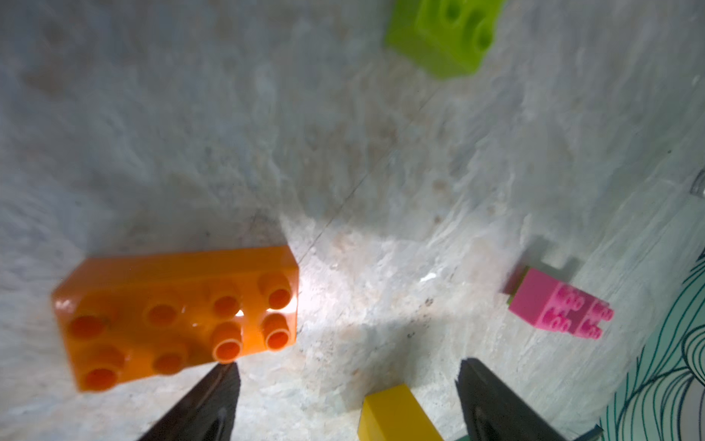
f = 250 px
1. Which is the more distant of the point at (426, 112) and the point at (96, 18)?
The point at (426, 112) is more distant.
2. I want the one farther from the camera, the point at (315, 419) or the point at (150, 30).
I think the point at (315, 419).
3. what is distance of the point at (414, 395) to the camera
It's roughly 18.5 cm from the lens.
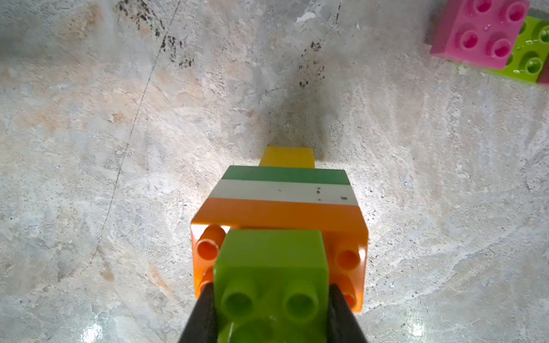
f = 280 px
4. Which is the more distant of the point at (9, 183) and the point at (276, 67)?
The point at (9, 183) is more distant.
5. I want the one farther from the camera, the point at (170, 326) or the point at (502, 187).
I think the point at (170, 326).
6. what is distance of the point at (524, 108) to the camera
It's roughly 17.5 cm from the lens.
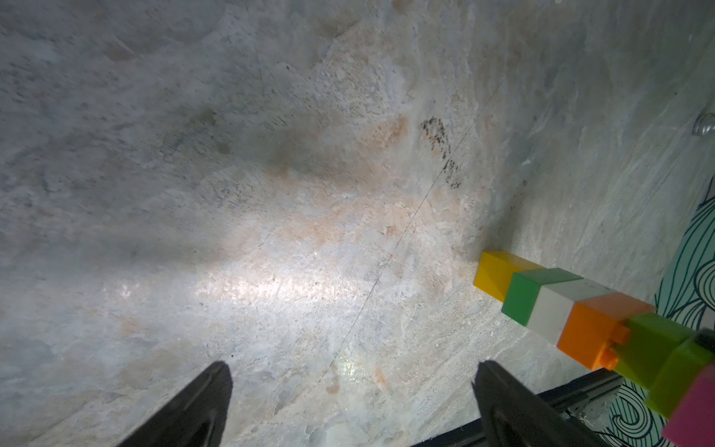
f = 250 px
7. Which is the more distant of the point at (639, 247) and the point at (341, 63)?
The point at (639, 247) is more distant.
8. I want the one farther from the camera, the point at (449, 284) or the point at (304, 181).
I think the point at (449, 284).
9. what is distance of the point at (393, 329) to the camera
It's roughly 20.4 cm from the lens.
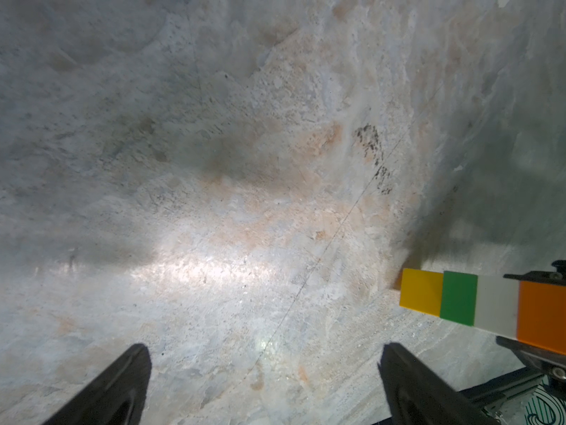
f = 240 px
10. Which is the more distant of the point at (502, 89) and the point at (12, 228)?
The point at (502, 89) is more distant.
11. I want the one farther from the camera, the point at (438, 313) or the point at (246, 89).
I think the point at (438, 313).
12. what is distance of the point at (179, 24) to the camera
It's roughly 10.0 cm from the lens.
